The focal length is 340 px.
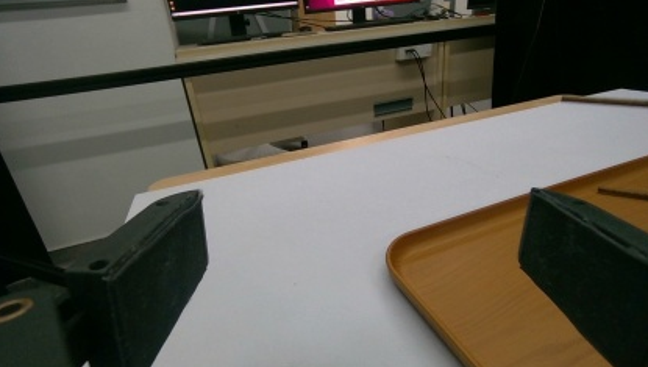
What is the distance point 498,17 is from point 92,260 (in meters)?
1.571

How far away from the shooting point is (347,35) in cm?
134.5

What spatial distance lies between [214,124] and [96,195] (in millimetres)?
513

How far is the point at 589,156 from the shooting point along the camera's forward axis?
0.361m

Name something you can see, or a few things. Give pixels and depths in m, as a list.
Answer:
- chopstick (626, 192): 0.278 m

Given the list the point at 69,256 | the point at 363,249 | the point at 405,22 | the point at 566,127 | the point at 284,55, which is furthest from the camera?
the point at 405,22

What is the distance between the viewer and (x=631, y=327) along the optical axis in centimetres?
6.5

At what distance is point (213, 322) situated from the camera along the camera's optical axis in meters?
0.207

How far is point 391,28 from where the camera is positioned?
1370 millimetres

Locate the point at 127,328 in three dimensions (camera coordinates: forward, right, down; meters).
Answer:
(0.061, -0.035, 0.026)

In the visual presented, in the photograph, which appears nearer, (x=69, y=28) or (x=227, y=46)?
(x=69, y=28)

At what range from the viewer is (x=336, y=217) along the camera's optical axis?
0.303 meters

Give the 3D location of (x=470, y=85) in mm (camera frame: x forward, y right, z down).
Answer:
(1663, 726, -487)

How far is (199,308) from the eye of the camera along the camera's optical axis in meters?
0.219

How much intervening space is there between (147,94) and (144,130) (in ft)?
0.431

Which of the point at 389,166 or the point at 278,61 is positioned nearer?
the point at 389,166

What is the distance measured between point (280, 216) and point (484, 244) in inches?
6.81

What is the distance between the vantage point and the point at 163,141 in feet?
4.199
